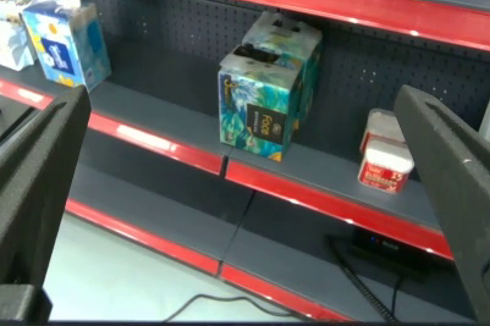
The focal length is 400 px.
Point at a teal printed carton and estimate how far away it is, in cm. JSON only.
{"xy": [257, 83], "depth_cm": 67.5}
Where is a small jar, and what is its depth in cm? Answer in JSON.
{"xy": [387, 161], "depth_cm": 69.7}
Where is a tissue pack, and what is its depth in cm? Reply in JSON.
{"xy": [281, 36], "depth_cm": 76.2}
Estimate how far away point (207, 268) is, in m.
1.050
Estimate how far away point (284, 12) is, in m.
0.832
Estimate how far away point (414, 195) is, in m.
0.728
